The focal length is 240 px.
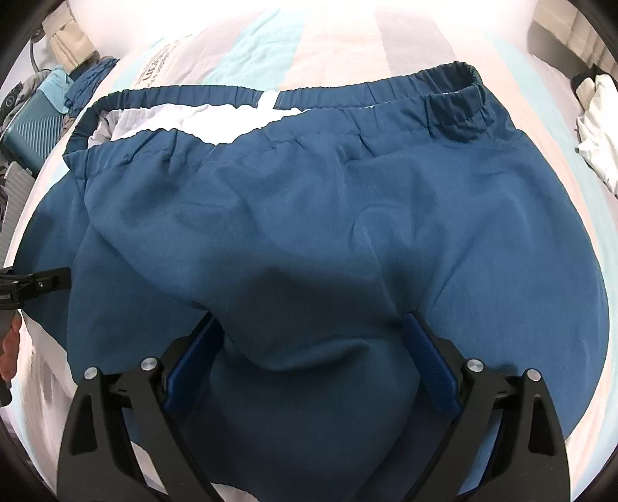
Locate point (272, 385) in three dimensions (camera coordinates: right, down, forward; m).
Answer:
(-0.017, 0.058, 0.090)

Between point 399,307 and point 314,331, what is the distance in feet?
0.137

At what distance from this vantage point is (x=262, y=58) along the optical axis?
27.9 centimetres

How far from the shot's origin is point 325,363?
0.308 ft

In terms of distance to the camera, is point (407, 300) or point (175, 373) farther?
point (407, 300)

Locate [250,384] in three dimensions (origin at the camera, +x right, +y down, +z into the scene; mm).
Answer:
(-27, 58, 90)

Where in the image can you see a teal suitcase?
[31,134]

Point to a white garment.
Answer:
(598, 142)

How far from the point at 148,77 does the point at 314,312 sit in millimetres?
596

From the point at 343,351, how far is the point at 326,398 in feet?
0.074

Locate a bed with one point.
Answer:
(335, 42)

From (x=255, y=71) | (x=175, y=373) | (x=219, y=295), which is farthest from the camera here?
(x=255, y=71)

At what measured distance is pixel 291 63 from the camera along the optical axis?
26.1 cm

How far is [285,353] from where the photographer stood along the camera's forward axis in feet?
0.306

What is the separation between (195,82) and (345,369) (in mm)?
419

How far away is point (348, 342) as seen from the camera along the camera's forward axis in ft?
0.315

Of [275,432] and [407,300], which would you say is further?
[407,300]

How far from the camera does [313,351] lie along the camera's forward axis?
94 millimetres

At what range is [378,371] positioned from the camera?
0.303ft

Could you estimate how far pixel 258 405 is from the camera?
0.280 feet
